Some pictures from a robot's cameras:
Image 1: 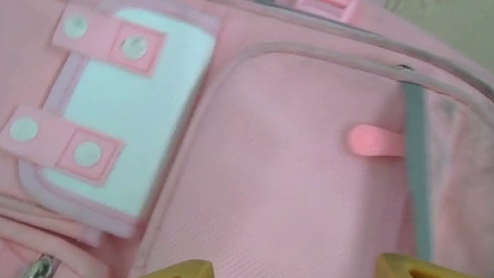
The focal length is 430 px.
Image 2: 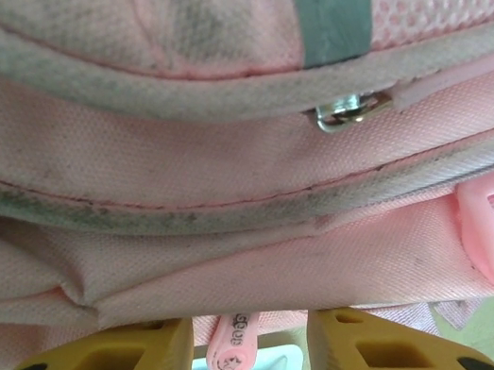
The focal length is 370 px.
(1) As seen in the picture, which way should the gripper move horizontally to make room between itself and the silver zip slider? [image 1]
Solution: Right
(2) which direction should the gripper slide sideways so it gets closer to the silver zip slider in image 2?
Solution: Right
